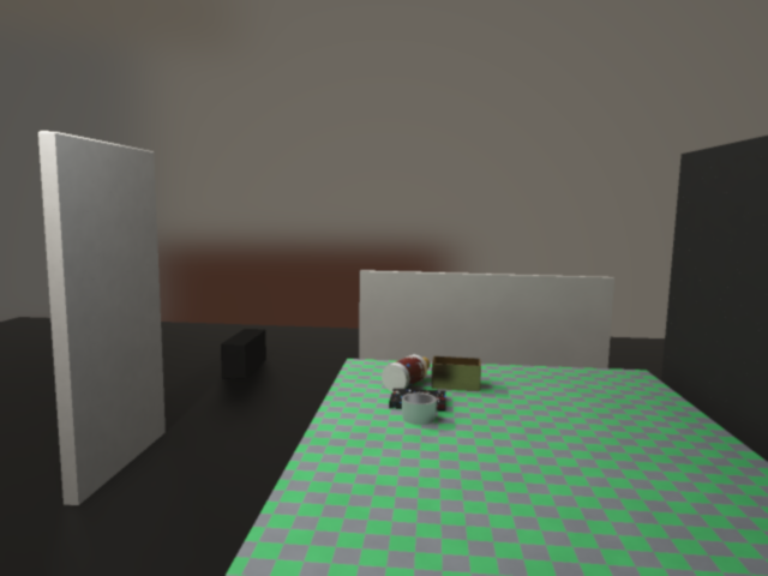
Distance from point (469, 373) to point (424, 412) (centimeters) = 22.4
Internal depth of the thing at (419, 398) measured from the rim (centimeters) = 3.3
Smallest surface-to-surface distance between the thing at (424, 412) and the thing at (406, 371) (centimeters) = 10.4
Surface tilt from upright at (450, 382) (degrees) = 0
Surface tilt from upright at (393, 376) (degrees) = 0
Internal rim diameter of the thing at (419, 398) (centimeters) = 5.4
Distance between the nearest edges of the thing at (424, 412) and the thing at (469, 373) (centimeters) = 14.8
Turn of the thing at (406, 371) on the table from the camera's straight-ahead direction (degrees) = 32
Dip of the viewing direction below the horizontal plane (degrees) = 8
